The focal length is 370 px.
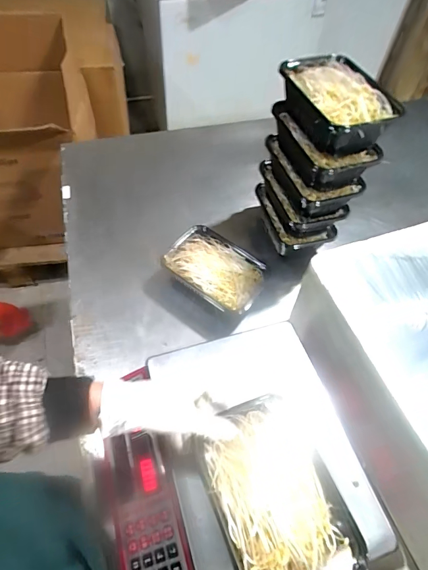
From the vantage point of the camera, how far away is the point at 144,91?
94.04 inches

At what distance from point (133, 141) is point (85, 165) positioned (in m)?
0.134

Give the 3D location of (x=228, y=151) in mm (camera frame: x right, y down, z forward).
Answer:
(36, -334, 922)

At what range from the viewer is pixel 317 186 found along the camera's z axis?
595mm

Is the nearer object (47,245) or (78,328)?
(78,328)

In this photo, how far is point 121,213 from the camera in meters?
0.830

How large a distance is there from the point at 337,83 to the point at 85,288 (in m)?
0.544

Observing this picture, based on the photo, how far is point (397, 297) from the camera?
513 mm

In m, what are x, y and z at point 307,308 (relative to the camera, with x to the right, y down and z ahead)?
(0.145, 0.036, 0.568)

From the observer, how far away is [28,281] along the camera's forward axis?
1675 millimetres

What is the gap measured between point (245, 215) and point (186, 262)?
0.229 metres

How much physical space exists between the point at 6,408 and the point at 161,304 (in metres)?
0.393

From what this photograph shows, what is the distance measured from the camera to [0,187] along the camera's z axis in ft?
4.200

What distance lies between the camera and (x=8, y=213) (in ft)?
4.537

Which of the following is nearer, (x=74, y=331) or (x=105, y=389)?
(x=105, y=389)

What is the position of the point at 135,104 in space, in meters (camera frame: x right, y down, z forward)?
(-0.535, -1.234, 2.520)

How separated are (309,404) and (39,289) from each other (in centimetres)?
152.6

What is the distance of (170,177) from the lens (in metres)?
0.850

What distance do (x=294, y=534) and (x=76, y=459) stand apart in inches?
13.08

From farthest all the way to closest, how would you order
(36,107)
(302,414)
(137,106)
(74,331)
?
(137,106)
(36,107)
(74,331)
(302,414)

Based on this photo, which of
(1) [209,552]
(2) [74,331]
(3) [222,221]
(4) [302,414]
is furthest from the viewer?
(3) [222,221]

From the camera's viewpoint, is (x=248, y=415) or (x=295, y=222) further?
(x=295, y=222)

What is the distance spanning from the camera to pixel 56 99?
138.0 centimetres
